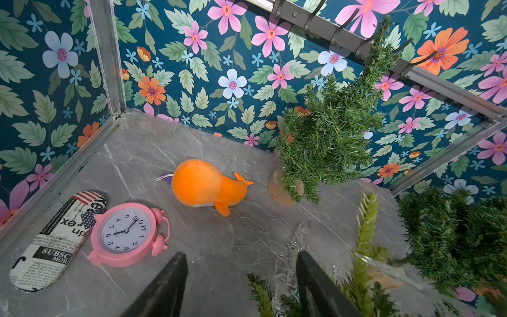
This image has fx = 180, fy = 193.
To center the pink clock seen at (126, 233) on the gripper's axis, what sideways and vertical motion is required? Left: 8.8 inches; down: 7.0 inches.
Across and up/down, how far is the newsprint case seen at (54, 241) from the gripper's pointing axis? Left: 12.4 inches; down: 6.2 inches.
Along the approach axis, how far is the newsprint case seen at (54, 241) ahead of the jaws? ~5.6 inches.
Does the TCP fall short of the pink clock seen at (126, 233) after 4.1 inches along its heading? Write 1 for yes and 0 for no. 1
